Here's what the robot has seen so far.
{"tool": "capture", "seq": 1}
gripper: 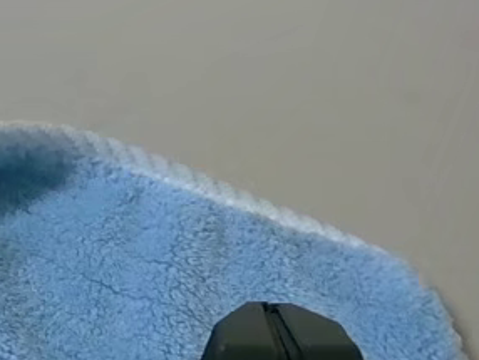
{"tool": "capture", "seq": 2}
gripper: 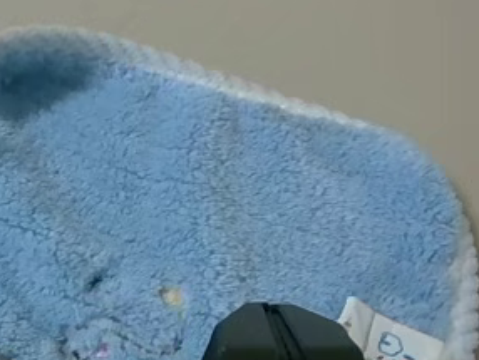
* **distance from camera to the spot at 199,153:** 167 mm.
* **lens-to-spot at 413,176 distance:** 171 mm.
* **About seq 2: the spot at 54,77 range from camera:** 184 mm.
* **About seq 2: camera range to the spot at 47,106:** 176 mm.
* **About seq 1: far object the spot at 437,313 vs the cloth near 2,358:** The spot at 437,313.
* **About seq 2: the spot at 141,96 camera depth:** 182 mm.
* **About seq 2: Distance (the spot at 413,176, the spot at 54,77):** 99 mm.
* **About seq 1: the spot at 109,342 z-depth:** 136 mm.
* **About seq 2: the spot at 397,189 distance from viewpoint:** 168 mm.
